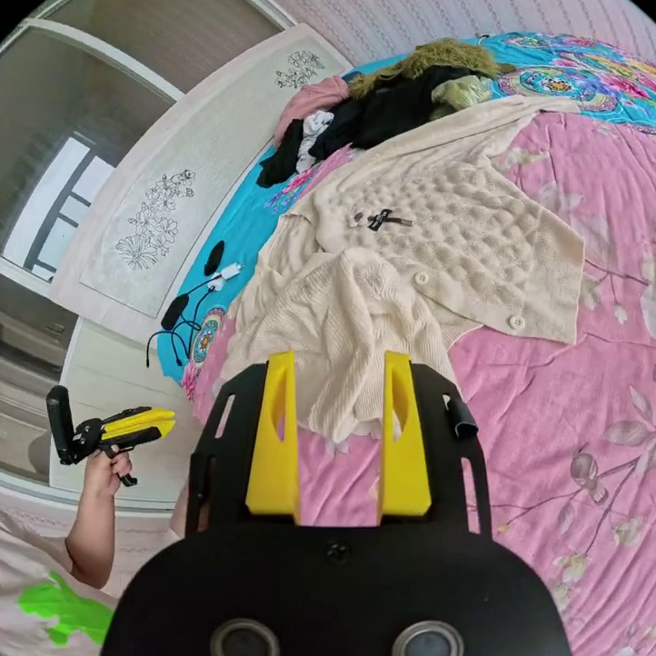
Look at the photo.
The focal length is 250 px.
depth of the spot at (404, 183)
(in centimeters) Return JSON.
=> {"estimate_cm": 36.2}
The spot at (485, 183) further away than the spot at (408, 391)? Return JSON.
=> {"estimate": true}
Range to the spot at (437, 412) (centimeters)? Return JSON.
=> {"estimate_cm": 7.9}
Find which of the spot at (199, 389) and the spot at (166, 287) lies farther from the camera. Return JSON.
=> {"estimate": "spot at (166, 287)"}
What depth does the camera see the spot at (502, 524) at (centimeters)? Return JSON.
=> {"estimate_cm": 13.8}
